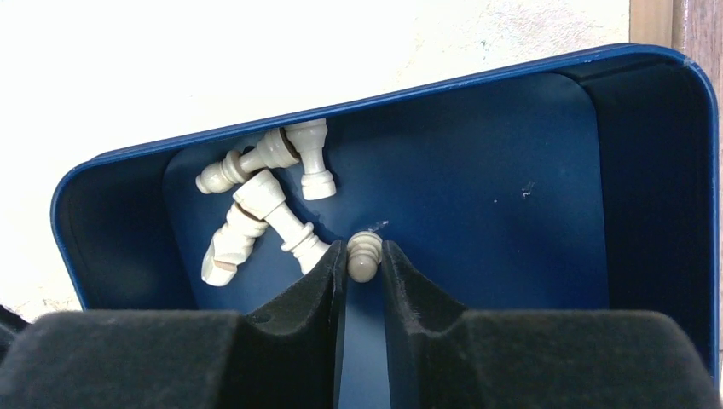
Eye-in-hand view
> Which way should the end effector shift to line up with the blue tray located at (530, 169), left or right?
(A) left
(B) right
(B)
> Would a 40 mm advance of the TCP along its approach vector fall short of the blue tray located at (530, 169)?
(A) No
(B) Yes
(A)
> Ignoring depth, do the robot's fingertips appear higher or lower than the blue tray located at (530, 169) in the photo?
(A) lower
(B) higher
(A)
